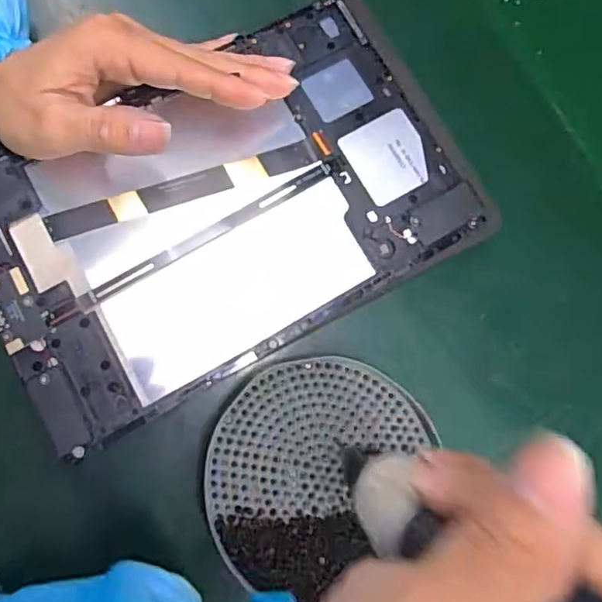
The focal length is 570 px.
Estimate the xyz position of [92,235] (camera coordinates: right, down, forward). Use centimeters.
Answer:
(-10.3, -3.2, 27.1)

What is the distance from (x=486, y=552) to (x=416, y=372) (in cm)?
16.9

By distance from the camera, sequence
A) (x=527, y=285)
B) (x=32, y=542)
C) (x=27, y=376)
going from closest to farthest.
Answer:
(x=27, y=376) → (x=32, y=542) → (x=527, y=285)

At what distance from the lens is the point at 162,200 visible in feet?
0.921

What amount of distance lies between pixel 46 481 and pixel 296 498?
12.3 centimetres

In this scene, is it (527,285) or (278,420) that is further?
(527,285)

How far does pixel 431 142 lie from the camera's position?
12.16 inches

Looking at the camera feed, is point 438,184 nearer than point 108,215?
No

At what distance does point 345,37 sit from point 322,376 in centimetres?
18.2

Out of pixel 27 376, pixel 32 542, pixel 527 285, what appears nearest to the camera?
pixel 27 376

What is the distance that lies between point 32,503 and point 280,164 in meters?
0.210

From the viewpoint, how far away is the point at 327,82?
11.83 inches

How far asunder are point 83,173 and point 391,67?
0.580ft

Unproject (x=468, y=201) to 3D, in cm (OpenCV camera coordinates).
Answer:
(8.4, -5.3, 30.6)

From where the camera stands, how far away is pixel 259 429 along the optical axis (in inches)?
11.87

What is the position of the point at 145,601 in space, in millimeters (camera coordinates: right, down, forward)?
(-57, 104, 218)

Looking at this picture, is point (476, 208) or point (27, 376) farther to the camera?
point (476, 208)

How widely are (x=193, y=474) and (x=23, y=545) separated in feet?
0.295

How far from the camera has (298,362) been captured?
0.305 metres

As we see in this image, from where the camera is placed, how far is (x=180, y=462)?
0.966 feet

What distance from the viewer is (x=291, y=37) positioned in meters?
0.295

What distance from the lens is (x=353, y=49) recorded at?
30.3 cm

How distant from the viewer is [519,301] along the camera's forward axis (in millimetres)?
339
